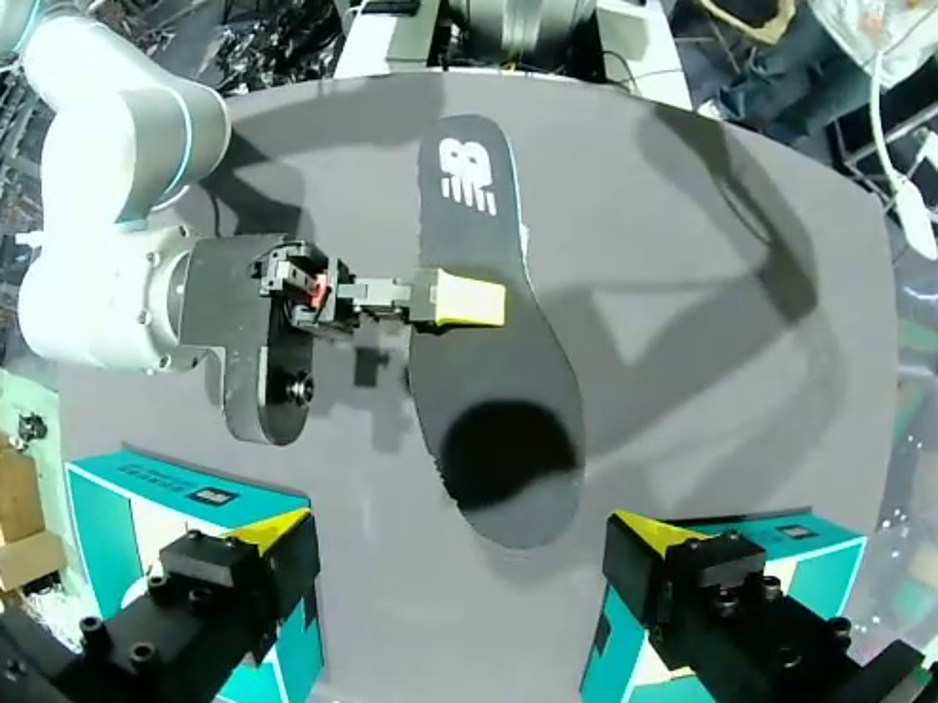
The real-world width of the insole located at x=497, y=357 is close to 3.0in.
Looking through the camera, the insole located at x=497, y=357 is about 8.3in away.
